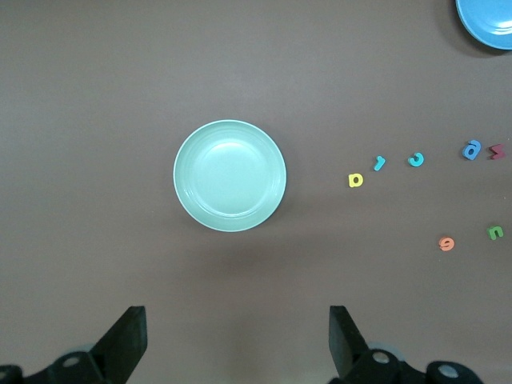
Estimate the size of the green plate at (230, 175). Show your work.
Physical size ≈ 20.0 cm
Edge pixels: (173, 176), (286, 176)
Apparent size = 286 − 173 = 113 px
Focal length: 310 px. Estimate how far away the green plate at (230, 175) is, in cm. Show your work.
Distance = focal length × physical size ÷ apparent size = 310 × 20.0 ÷ 113 = 54.9 cm
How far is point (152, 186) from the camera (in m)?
0.573
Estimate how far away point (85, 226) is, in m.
0.585
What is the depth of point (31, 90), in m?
0.542
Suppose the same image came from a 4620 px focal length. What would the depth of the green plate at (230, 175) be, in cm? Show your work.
Distance = focal length × physical size ÷ apparent size = 4620 × 20.0 ÷ 113 = 817.7 cm
